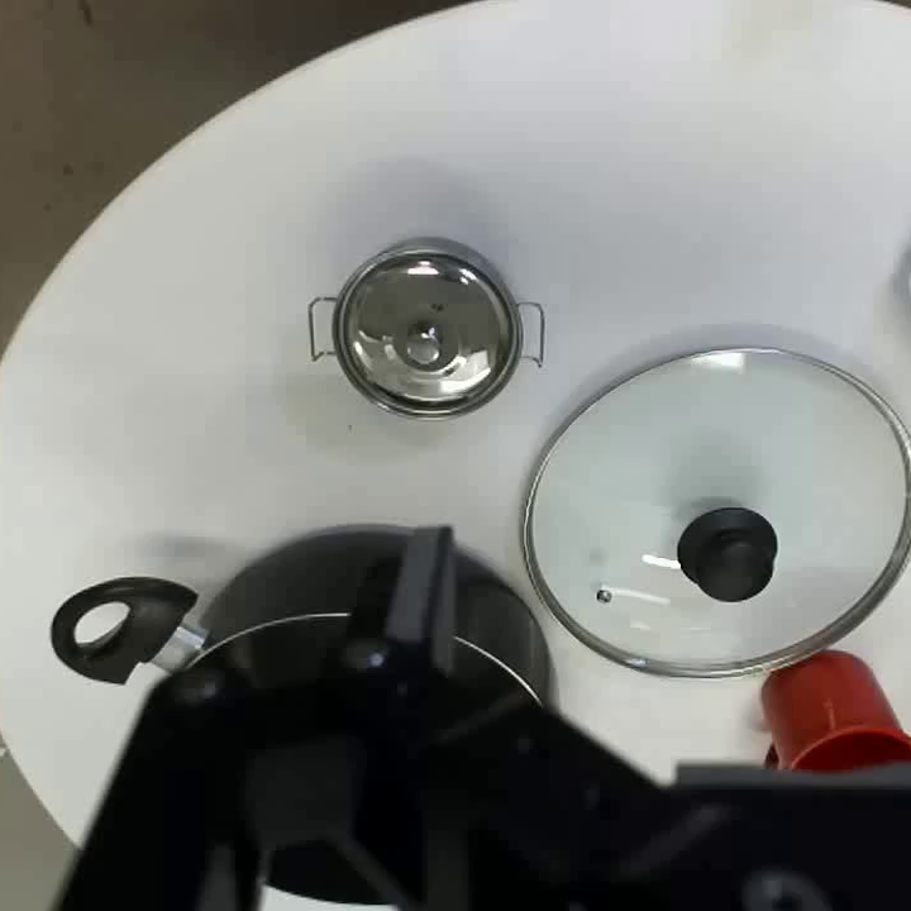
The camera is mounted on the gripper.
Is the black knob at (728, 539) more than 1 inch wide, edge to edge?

Yes.

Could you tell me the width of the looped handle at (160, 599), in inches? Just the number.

2

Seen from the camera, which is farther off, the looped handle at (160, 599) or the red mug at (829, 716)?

red mug

